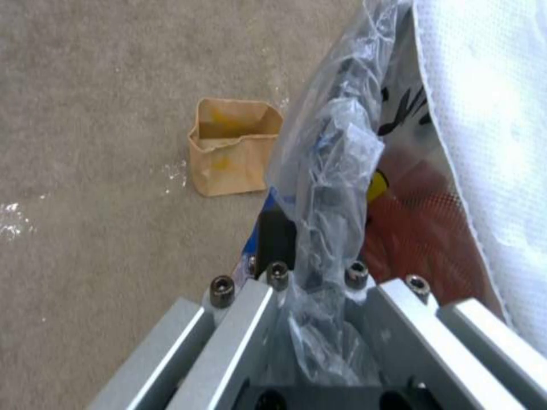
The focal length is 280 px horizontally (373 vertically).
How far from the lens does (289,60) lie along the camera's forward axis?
2.283ft

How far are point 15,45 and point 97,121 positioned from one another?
0.15 meters

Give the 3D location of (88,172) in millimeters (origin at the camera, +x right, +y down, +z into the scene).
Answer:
(-280, -33, 420)

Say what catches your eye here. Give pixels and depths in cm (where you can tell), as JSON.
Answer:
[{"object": "bin", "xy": [422, 228]}, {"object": "brown paper bag", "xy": [234, 145], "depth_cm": 47.5}]

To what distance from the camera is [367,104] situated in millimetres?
114

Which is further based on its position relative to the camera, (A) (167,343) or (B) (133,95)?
(B) (133,95)

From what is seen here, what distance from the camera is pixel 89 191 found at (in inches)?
16.18

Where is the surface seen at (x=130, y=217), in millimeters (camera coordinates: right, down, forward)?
(-216, 17, 422)

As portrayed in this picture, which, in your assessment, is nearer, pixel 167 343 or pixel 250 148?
pixel 167 343

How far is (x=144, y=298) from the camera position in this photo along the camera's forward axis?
15.46 inches

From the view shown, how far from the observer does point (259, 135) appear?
19.39 inches

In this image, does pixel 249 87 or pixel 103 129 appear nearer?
pixel 103 129

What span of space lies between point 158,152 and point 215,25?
29.4cm

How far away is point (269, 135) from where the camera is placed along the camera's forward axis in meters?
0.50

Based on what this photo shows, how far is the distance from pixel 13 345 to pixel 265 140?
397 mm

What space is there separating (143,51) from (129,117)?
0.403 ft

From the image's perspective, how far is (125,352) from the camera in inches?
14.26

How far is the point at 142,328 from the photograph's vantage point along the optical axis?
0.38 metres
